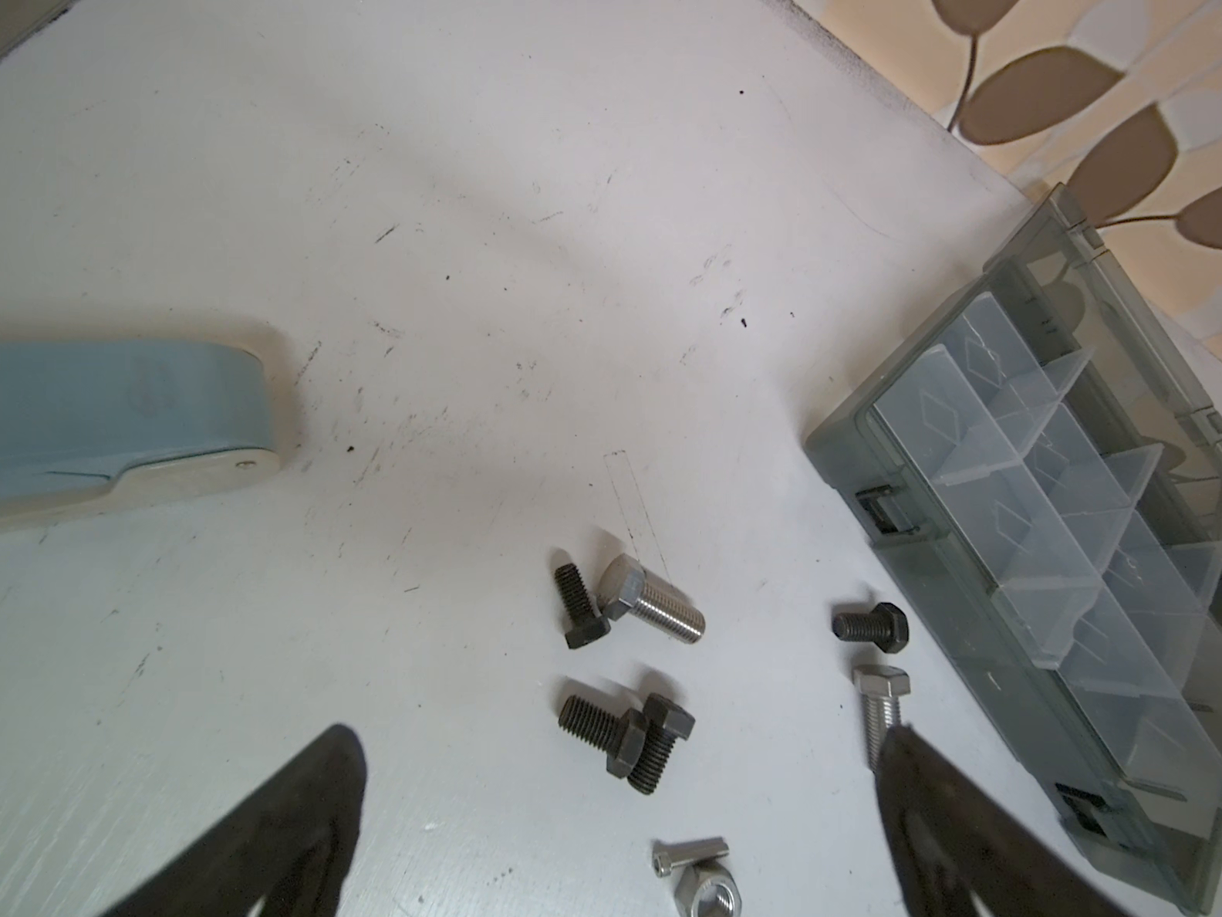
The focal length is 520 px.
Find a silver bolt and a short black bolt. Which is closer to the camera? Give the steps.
Silver bolt: at (636, 593), depth ≈ 22.2 cm
Short black bolt: at (879, 625), depth ≈ 27.0 cm
Comparison: 22.2 < 27.0
Closer: silver bolt
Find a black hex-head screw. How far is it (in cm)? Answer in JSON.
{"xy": [667, 719], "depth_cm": 21.5}
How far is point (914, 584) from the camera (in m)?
0.288
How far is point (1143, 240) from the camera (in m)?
0.481
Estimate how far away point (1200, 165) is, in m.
0.421
